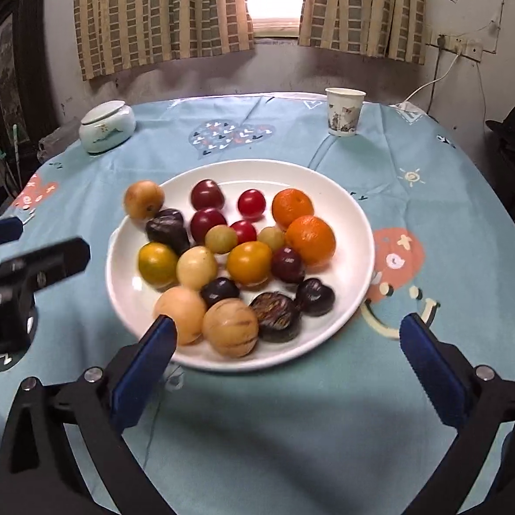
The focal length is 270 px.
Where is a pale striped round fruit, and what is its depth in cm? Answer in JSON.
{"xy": [230, 327], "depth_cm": 16.6}
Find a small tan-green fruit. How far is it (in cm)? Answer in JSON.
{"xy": [220, 239], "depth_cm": 22.6}
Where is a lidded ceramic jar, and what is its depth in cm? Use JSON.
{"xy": [106, 127], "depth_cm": 41.9}
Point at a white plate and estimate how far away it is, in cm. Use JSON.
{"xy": [249, 167], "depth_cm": 32.8}
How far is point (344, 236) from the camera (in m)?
0.27
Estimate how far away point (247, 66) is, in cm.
94.5
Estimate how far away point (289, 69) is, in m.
0.95
